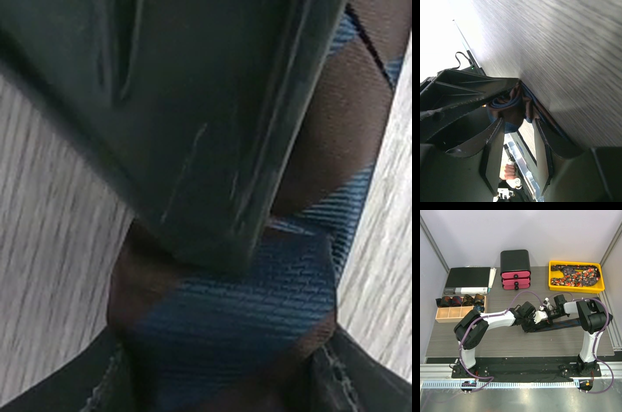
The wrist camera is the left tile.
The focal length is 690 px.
**The spot at pixel <143, 268> further away than the spot at pixel <20, 276>? (yes/no)**
no

**Find the distance between the coil at <242, 321> and the spot at pixel <90, 292>.**
5.0 cm

**Please report the distance between the lens and the coil at <242, 321>.**
11.4 cm

**Is the spot at pixel <90, 292> set back farther from the camera than the spot at pixel <160, 155>? (yes/no)**
yes

**What's the depth to the spot at pixel <292, 242>?**
12.0 cm

**need distance the spot at pixel <292, 242> to the spot at pixel <72, 186>**
5.2 cm

**The spot at pixel <312, 44> — depth?**
7.5 cm

**Depth of the spot at pixel <72, 186> from the viewer?**
14.7 cm

